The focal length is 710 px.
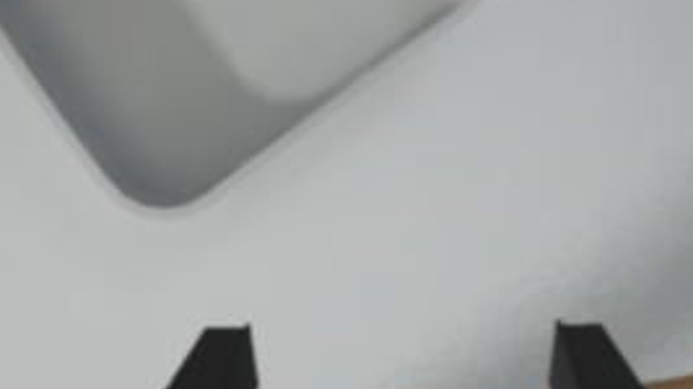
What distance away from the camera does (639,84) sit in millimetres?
284

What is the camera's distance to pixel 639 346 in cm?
30.7

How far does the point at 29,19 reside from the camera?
10.19 inches

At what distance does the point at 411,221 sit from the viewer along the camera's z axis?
288 millimetres

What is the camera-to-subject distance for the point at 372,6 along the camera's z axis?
268mm
